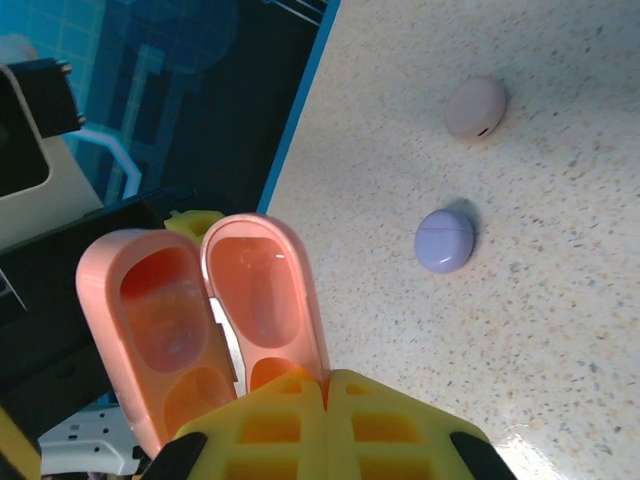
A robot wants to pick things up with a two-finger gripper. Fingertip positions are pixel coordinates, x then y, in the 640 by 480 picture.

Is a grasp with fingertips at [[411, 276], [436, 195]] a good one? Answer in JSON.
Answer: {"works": false, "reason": "slips"}

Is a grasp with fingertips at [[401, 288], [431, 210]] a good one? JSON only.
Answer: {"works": false, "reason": "slips"}

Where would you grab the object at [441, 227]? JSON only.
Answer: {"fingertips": [[434, 287], [463, 199]]}

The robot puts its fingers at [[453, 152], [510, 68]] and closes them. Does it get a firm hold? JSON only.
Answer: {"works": true}

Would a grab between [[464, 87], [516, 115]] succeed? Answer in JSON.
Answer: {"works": true}

